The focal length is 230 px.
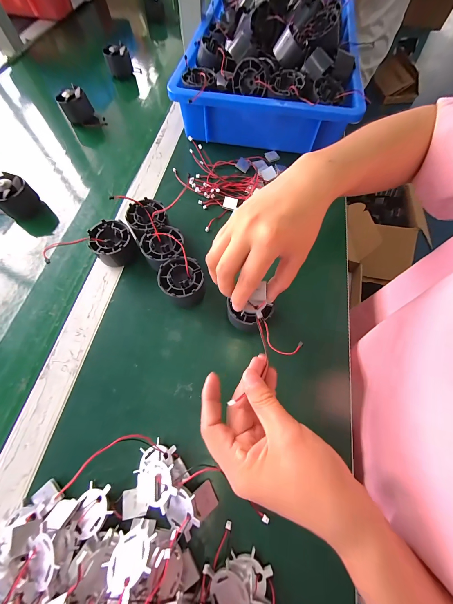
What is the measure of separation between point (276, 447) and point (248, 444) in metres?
0.027

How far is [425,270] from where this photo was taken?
0.821 ft

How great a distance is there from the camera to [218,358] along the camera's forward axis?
26.0 centimetres

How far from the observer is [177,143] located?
0.398 metres

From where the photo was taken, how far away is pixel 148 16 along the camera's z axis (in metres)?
0.594

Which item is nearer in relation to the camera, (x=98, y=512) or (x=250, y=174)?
(x=98, y=512)

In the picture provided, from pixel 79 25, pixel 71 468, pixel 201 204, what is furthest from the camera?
pixel 79 25

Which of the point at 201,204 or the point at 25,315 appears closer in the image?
the point at 25,315

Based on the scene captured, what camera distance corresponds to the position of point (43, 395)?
0.795 feet

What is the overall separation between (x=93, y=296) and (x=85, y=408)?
0.431ft

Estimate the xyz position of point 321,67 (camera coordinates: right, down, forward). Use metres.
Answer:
(0.140, -0.344, 0.333)

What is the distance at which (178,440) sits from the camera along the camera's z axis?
228mm

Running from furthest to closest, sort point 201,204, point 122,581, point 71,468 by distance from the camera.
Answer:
1. point 201,204
2. point 71,468
3. point 122,581

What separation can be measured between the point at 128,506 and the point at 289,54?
606 millimetres

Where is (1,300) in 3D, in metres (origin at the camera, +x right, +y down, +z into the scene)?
(-0.288, -0.002, 0.290)

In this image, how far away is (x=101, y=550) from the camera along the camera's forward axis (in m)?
0.180

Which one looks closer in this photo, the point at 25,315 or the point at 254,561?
the point at 254,561

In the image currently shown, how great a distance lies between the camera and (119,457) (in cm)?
22.1

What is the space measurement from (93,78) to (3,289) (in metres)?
0.740

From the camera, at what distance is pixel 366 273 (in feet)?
2.900

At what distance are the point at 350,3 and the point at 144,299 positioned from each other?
70.9cm

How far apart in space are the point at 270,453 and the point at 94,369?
207 millimetres

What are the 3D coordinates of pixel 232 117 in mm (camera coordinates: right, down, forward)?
(10, -288, 355)
